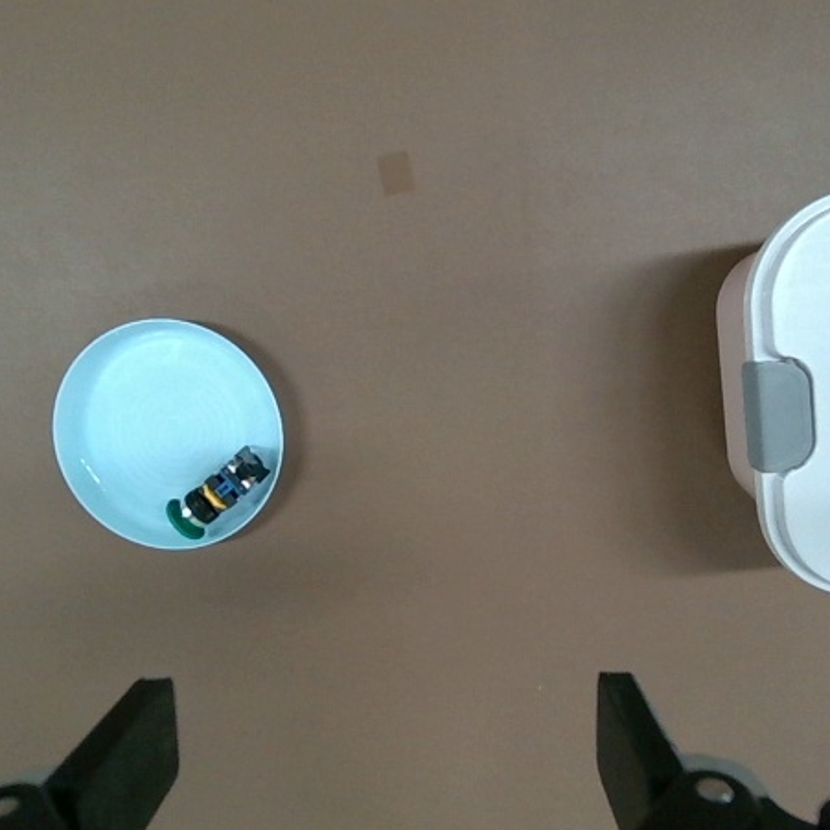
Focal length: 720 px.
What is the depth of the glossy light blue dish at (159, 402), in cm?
58.4
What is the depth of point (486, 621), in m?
0.589
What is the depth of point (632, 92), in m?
0.523
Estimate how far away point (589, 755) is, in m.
0.603
